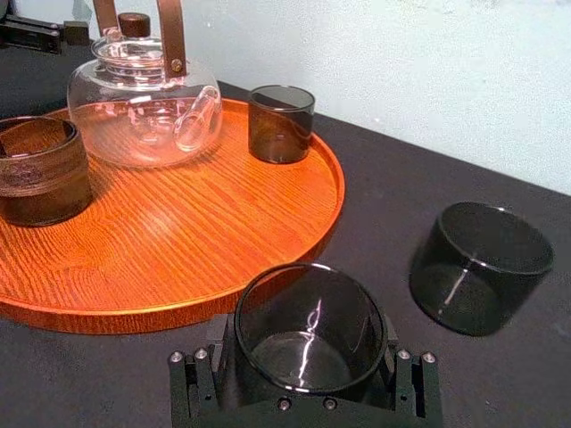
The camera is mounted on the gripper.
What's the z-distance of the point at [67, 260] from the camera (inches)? About 9.3 in from the camera.
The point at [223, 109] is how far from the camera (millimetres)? That's 454 mm.
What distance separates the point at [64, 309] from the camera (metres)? Close to 0.188 m.
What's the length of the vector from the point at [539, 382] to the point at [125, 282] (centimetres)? The distance is about 25.5 cm.
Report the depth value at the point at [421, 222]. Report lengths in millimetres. 310 mm, roughly.
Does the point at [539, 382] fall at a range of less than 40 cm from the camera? yes
